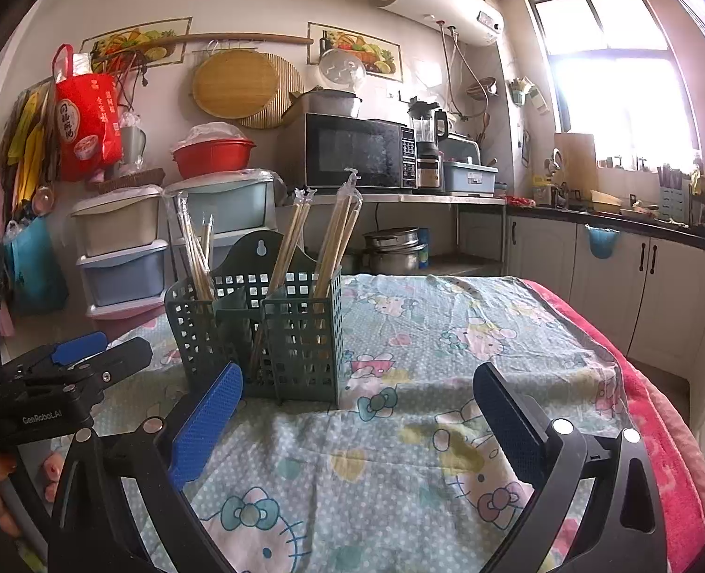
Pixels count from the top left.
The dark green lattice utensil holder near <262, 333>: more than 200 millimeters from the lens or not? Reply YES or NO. YES
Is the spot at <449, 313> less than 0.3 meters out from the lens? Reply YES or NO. NO
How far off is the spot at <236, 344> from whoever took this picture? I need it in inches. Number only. 9.9
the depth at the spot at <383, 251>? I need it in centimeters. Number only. 108.5
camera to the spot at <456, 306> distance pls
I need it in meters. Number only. 0.477
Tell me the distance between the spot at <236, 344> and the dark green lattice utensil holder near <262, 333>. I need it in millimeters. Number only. 32
